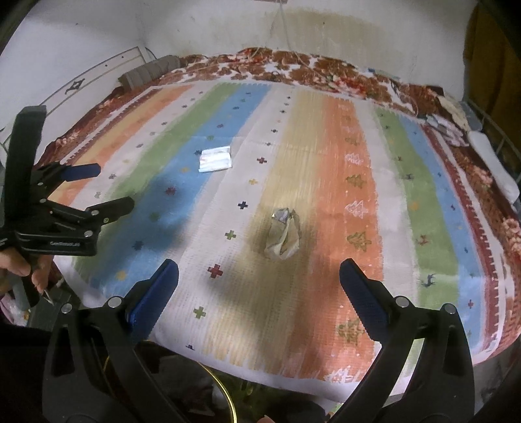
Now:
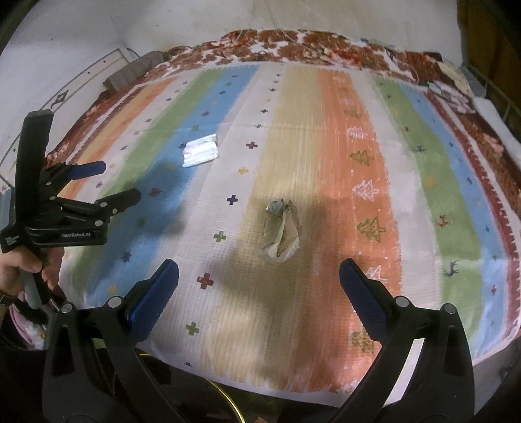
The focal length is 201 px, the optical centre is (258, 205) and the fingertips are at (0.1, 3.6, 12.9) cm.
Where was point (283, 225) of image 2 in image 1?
[287, 229]
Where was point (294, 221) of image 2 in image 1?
[296, 227]
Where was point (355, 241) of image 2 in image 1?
[344, 249]
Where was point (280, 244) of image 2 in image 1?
[283, 245]
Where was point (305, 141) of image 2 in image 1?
[308, 162]
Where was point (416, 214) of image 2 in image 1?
[400, 232]
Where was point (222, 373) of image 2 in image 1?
[222, 356]
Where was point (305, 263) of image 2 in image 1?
[302, 262]
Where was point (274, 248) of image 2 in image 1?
[278, 247]
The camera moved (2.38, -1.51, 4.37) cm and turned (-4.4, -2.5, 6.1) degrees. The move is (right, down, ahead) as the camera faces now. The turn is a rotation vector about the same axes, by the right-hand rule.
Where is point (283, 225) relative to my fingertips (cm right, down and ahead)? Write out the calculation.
Same point in image 1: (287, 229)
Lens distortion: small
With the camera's turn undone = (287, 229) rotated by (4.4, 2.5, -6.1) degrees = (297, 210)
Disparity in y = 210 - 225 = -15 px
Pixels from centre = 210 - 205 = 5 px
Depth = (focal length * move down - pixels from centre * move ahead) / disparity = (201 * (-1.51) - 5 * 4.37) / (-15) = (-303.51 - 21.85) / (-15) = -325.36 / (-15) = 21.7 cm
Right of the camera = (x - centre x) * depth / focal length = (283 - 258) * 21.7 / 201 = 2.7 cm
Down from the camera = (y - centre y) * depth / focal length = (225 - 205) * 21.7 / 201 = 2.2 cm
Offset = (right, down, depth) - fingertips = (2.7, 2.2, 21.7) - (0.1, 3.6, 12.9) = (2.6, -1.4, 8.8) cm
Between the fingers? no
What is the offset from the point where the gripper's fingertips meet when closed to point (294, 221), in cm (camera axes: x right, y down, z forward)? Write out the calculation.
Same point in image 1: (296, 227)
Lens distortion: small
With the camera's turn undone = (296, 227) rotated by (4.4, 2.5, -6.1) degrees = (306, 207)
Disparity in y = 207 - 221 = -14 px
Pixels from centre = 207 - 205 = 2 px
Depth = (focal length * move down - pixels from centre * move ahead) / disparity = (201 * (-1.51) - 2 * 4.37) / (-14) = (-303.51 - 8.74) / (-14) = -312.25 / (-14) = 22.3 cm
Right of the camera = (x - centre x) * depth / focal length = (294 - 258) * 22.3 / 201 = 4.0 cm
Down from the camera = (y - centre y) * depth / focal length = (221 - 205) * 22.3 / 201 = 1.8 cm
Offset = (right, down, depth) - fingertips = (4.0, 1.8, 22.3) - (0.1, 3.6, 12.9) = (3.9, -1.8, 9.4) cm
Between the fingers? no
